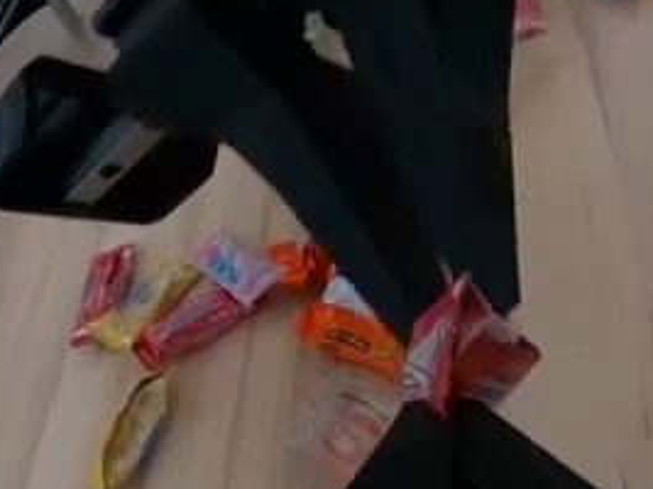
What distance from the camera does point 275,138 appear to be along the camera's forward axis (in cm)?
14.4

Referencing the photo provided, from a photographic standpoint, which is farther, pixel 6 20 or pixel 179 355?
pixel 6 20

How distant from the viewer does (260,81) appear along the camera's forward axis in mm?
144

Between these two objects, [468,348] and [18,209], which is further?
[18,209]

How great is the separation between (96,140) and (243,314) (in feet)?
0.539

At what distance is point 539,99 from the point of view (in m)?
0.376

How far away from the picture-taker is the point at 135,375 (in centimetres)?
34.7

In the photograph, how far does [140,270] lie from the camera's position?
392 mm

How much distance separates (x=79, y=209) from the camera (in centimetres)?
20.4

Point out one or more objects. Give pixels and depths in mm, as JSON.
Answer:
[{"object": "red candy", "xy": [443, 372], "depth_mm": 106}]

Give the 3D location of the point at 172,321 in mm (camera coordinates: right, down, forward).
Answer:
(-66, 34, 345)

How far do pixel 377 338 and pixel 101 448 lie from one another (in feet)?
0.411

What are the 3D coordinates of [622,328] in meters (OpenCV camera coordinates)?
(0.107, 0.031, 0.280)

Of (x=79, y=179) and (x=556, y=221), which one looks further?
(x=556, y=221)

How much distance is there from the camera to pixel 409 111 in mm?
130

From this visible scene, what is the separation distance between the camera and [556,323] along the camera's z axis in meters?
0.290

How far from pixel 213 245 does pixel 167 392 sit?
0.253 feet

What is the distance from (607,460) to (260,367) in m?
0.142
